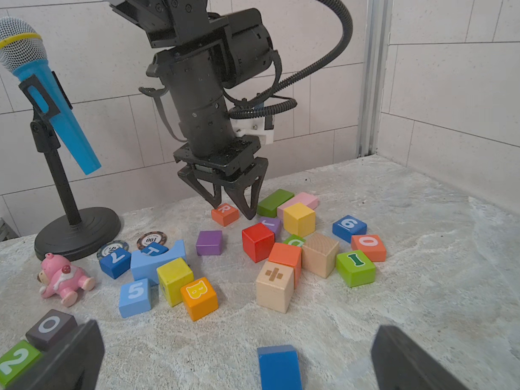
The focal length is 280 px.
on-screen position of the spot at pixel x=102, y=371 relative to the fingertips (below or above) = below
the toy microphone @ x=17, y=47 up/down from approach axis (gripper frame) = 0.066m up
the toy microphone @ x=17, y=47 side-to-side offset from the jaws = 0.246m to the left
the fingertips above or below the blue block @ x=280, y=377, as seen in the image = above
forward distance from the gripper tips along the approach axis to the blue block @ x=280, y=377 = 0.070m
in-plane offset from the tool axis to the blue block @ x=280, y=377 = 0.034m to the right, 0.140m down
